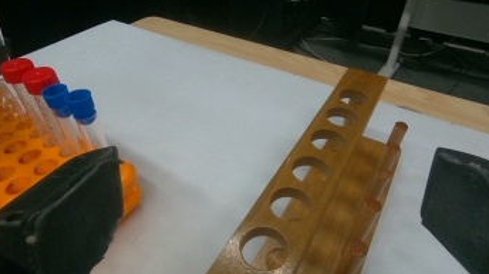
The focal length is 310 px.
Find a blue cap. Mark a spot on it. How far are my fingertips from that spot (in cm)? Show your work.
Where the fingertips would meet: pixel (264, 165), depth ≈ 11.2 cm
Blue cap: pixel (80, 101), depth ≈ 19.1 cm
Ahead = object depth − fingertip depth = 19.1 − 11.2 = 7.9 cm
Right of the fingertips ≈ -10.8 cm
Down from the fingertips ≈ -3.4 cm
Straight-line distance = √(ahead² + right² + down²) = √(7.9² + (-10.8)² + (-3.4)²) = 13.8 cm
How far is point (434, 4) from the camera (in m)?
1.376
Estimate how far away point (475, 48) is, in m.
1.748
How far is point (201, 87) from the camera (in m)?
0.415
